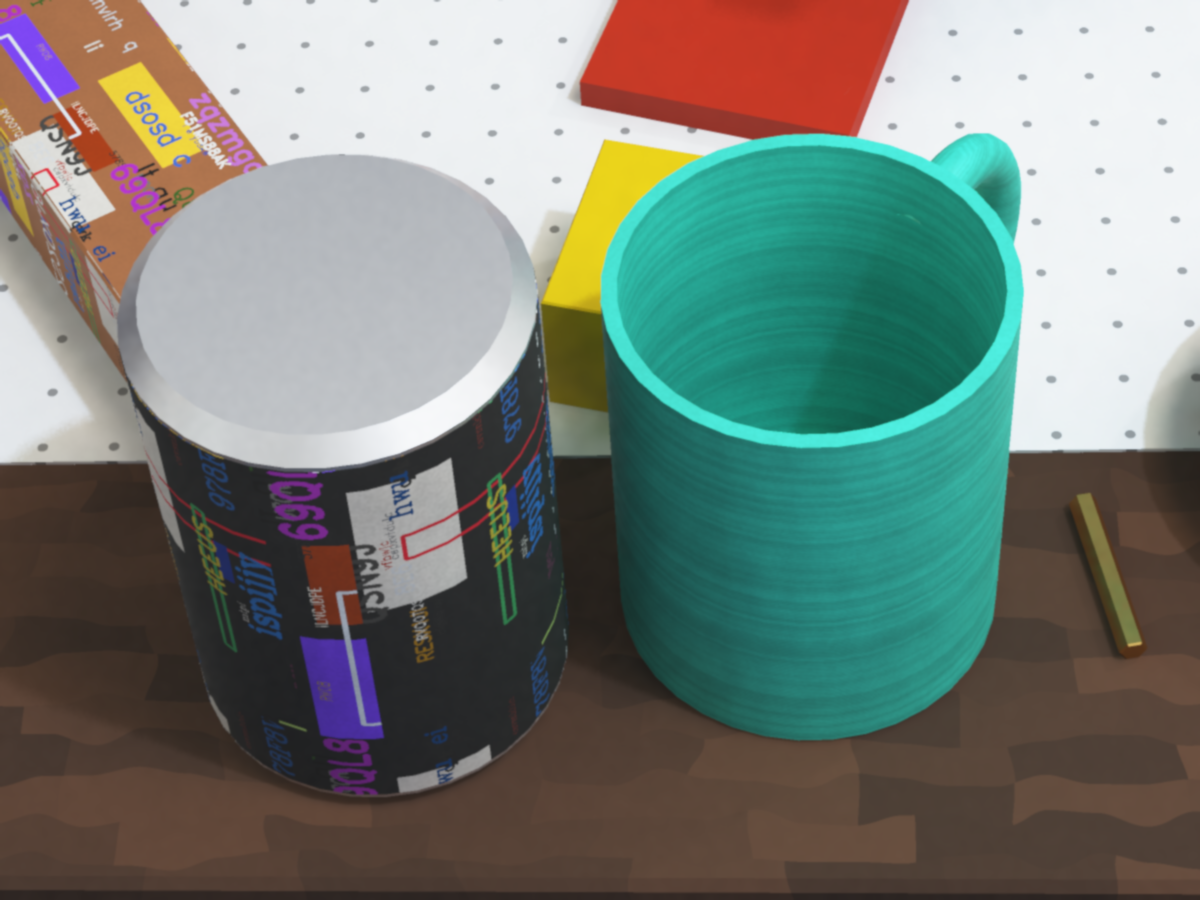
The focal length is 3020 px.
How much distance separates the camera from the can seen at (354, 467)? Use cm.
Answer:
50.9 centimetres.
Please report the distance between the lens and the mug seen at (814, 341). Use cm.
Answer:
61.3 centimetres.
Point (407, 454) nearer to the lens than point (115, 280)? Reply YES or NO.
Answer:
YES.
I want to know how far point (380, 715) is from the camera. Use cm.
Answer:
56.5 centimetres.
